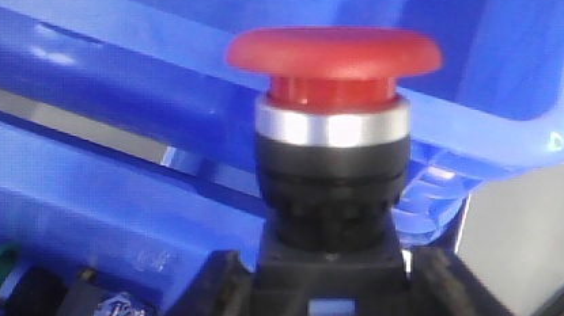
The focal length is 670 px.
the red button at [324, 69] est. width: 1.5 centimeters
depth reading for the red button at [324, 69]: 10.7 centimeters
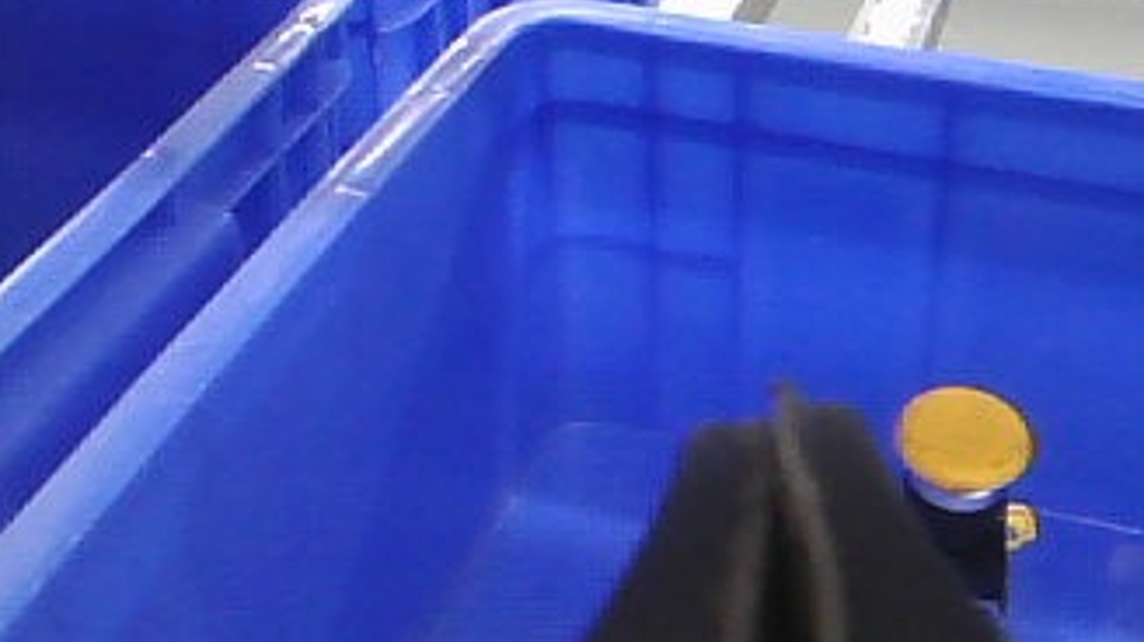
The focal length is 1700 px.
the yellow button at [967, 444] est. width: 3.6 centimeters
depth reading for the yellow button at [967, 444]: 45.8 centimeters
